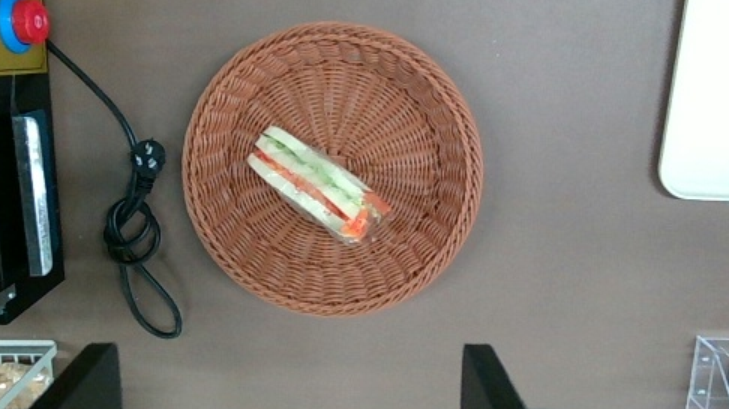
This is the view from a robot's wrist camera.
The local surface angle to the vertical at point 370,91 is 88°.
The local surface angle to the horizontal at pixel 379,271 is 52°.
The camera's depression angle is 75°.
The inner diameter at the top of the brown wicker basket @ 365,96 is 27.4 cm.
